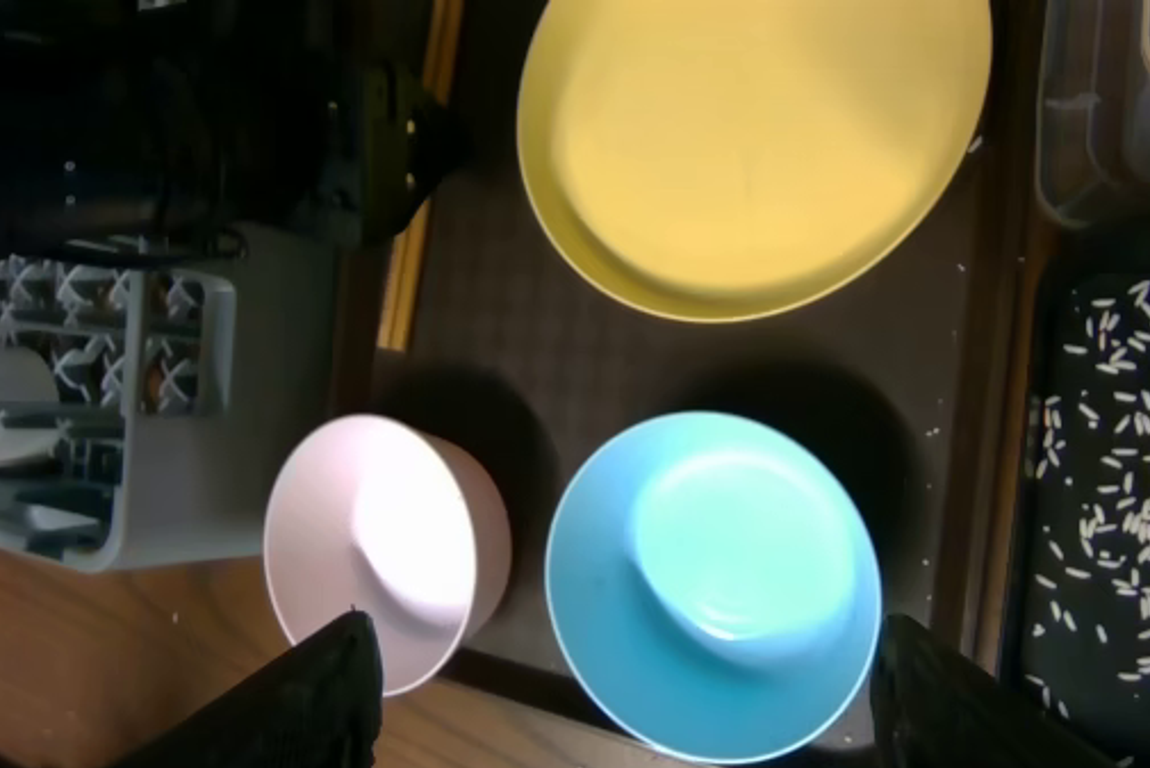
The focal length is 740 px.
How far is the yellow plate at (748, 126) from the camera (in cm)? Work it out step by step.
True span ≈ 17.3 cm
Edges: (520, 160), (959, 160)
Span in the image = 959 - 520 = 439 px
Distance = focal length · true span / span in the image = 740 · 17.3 / 439 = 29.2 cm
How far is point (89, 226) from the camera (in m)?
0.202
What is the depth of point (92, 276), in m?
0.449
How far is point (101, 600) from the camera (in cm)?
46.8
